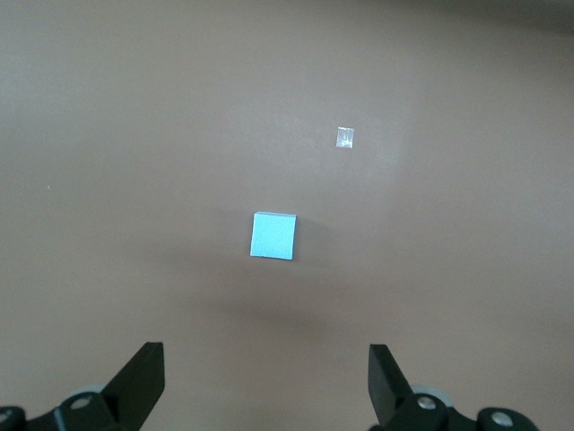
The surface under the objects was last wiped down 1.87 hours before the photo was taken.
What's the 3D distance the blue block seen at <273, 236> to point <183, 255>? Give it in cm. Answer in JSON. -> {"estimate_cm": 16.0}
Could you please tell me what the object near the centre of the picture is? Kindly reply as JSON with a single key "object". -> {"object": "block"}
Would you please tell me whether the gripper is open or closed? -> Open
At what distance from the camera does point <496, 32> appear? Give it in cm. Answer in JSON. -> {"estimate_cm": 50.0}
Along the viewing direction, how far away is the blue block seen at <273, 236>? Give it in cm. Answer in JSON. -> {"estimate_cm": 49.5}
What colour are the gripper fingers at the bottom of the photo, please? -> Mostly black
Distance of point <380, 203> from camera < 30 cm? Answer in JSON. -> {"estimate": false}
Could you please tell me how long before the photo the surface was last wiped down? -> The surface was last wiped down 1.87 hours before the photo was taken.
